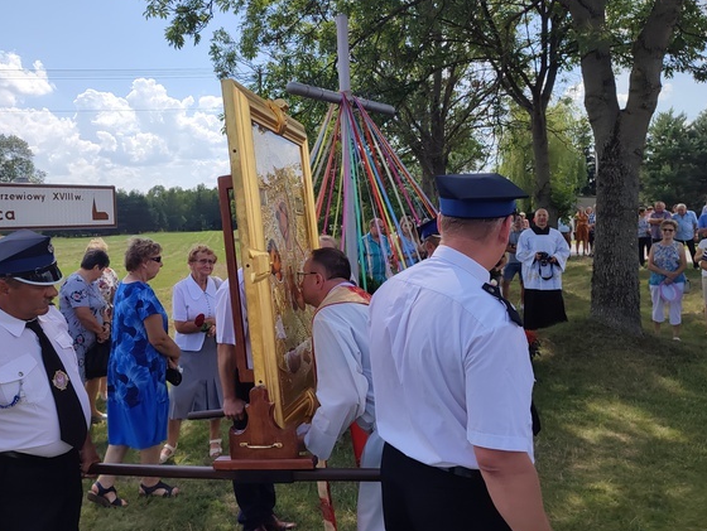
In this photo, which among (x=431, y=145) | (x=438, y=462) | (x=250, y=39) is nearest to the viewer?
(x=438, y=462)

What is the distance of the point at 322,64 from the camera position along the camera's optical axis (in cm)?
1028

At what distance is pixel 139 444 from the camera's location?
4406 millimetres

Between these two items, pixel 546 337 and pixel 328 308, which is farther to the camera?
pixel 546 337

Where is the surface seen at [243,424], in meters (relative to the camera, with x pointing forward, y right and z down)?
(2.69, -0.49, 0.70)

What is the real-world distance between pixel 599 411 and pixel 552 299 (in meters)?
3.00

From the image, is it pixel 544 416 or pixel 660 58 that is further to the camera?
pixel 660 58

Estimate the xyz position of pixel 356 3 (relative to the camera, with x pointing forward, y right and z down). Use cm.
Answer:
(860, 4, -370)

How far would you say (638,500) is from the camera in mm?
4704

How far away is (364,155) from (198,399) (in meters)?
2.73

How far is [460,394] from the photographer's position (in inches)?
70.7

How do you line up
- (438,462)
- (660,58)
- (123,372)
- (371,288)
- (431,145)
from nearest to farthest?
(438,462) → (123,372) → (371,288) → (660,58) → (431,145)

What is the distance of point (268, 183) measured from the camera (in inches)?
103

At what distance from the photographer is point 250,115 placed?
2359mm

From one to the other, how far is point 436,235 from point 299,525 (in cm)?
264

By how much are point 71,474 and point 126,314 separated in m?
1.96

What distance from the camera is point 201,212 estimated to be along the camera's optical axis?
73.2 meters

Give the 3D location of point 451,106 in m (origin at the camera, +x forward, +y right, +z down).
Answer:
(17.83, 2.82, -4.60)

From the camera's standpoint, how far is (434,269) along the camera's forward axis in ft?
6.23

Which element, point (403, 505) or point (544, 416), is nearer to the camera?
point (403, 505)

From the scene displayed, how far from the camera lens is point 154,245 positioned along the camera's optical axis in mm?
4608

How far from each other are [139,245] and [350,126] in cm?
180

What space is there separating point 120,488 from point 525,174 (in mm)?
27128
